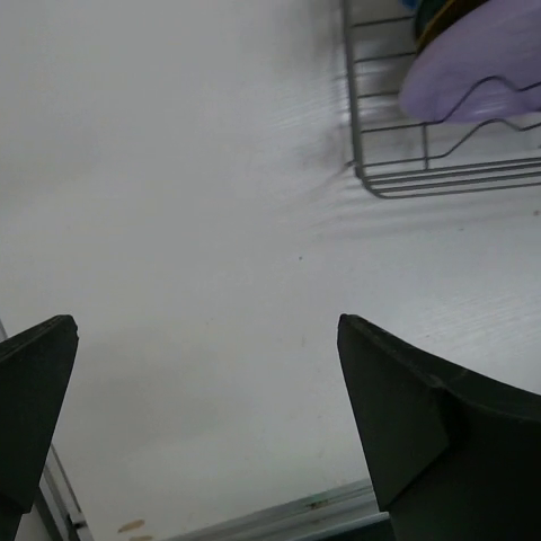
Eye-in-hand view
The gripper must shift which way to line up with the lavender plate at (504, 62), left or right?
right
